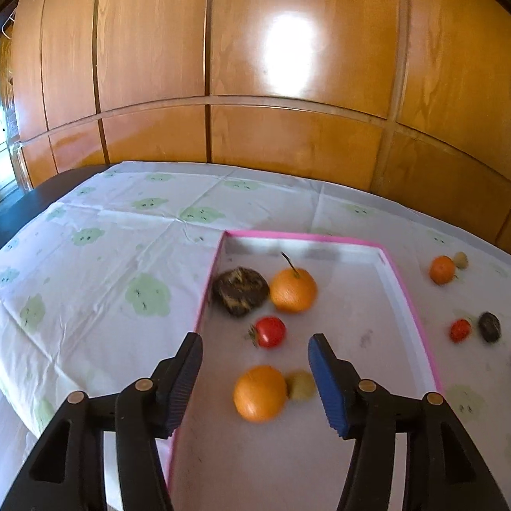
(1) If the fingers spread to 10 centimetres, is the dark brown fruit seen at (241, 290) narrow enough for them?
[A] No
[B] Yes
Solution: B
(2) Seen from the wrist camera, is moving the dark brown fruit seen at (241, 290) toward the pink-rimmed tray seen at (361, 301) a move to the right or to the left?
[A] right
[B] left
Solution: A
